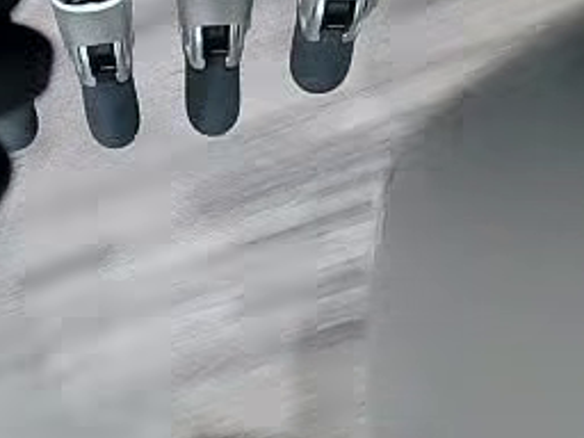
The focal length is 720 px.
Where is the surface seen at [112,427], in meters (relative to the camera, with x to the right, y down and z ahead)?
(-0.157, 0.184, 0.631)

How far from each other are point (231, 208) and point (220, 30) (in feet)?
1.472

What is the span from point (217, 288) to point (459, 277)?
520 mm

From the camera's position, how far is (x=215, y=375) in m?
0.627

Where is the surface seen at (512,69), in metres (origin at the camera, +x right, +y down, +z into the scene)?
(0.032, -0.023, 0.117)

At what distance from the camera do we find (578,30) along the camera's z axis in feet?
0.361

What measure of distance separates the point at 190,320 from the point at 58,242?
136 mm

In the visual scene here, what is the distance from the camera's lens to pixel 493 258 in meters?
0.107

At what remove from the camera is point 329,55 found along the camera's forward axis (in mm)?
193

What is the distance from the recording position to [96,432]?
2.071 ft

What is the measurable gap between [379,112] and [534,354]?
521 millimetres

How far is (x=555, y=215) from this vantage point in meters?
0.102

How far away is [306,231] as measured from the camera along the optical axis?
0.617 metres

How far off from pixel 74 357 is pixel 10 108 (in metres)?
0.596

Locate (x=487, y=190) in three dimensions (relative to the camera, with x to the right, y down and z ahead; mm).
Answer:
(27, -4, 111)

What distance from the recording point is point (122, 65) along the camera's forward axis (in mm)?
189

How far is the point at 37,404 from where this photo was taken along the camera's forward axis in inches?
24.79

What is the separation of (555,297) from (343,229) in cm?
51.7
